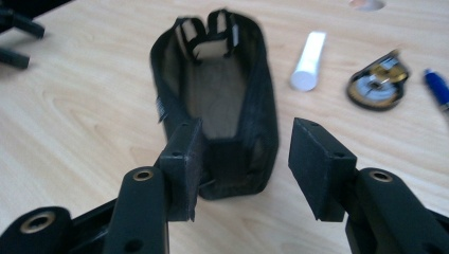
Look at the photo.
How wide should I open the fingers to get around the white tube? Round it. Tell me briefly.
About 2cm, judging by the image.

Measure the blue pen at (x=436, y=88) to the white tube at (x=308, y=60), straight line. Round it. Tell me briefly.
About 12cm apart.

